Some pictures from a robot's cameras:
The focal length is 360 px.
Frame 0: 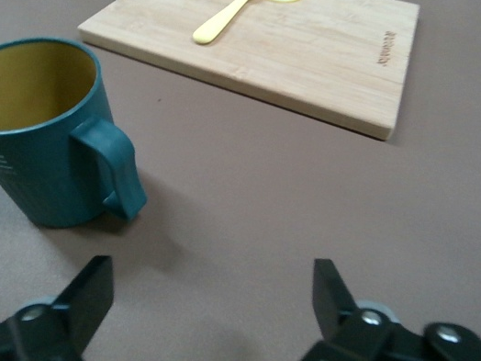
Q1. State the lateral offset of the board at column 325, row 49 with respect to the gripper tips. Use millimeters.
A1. right: 102

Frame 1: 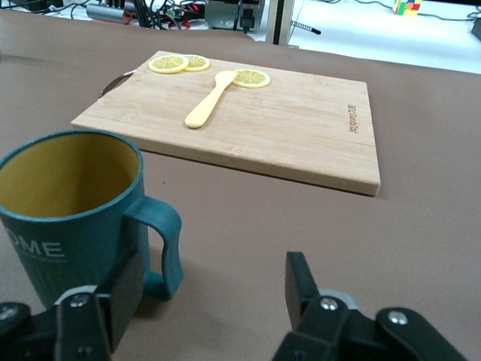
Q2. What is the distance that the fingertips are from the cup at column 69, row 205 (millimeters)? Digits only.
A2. 147

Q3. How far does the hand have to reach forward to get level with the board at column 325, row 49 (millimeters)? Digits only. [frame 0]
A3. 215

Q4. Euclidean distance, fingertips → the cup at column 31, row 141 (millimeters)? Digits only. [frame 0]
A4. 110

